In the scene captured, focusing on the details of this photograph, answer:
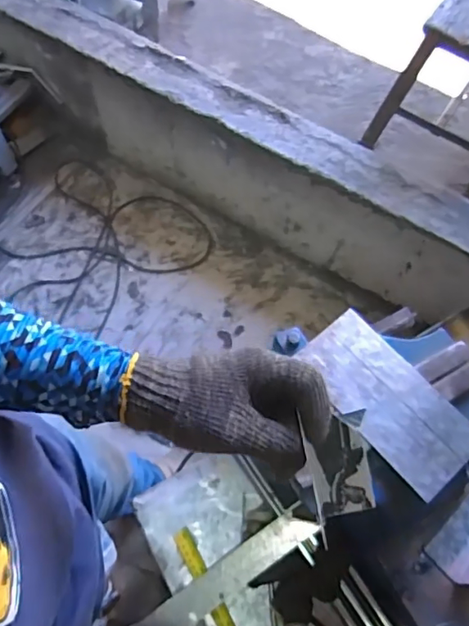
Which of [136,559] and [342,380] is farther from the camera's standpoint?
[136,559]

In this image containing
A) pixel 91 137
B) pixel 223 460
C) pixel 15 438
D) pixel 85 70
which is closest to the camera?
pixel 15 438

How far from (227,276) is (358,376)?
3.170 ft

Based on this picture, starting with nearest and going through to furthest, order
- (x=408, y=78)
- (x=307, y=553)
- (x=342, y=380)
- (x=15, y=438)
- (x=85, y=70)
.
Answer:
(x=15, y=438)
(x=342, y=380)
(x=307, y=553)
(x=408, y=78)
(x=85, y=70)

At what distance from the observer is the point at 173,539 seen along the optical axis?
2.497ft

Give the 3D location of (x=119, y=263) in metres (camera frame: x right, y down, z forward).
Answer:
(-0.323, -0.139, 1.520)

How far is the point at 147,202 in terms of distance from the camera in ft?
5.33

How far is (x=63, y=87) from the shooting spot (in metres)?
1.49

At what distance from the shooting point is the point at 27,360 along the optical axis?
37.0cm

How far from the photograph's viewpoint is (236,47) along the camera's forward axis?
151.9 cm

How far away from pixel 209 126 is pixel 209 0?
1.867 ft

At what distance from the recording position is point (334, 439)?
1.337ft

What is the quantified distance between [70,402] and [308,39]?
4.814 ft

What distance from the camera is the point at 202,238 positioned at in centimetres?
157.2

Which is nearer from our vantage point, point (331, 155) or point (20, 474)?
point (20, 474)

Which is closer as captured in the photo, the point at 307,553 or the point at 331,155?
the point at 307,553

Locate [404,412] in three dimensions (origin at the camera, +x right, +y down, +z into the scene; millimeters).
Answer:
(187, 109, 584)

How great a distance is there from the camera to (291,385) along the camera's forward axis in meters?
0.38

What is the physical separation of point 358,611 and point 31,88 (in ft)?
5.04

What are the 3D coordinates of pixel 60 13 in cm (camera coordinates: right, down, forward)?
(-45.6, -78.6, 141.8)

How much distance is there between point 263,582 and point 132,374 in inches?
19.44

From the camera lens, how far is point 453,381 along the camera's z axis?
1.985ft

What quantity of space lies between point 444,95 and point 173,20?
2.671 ft
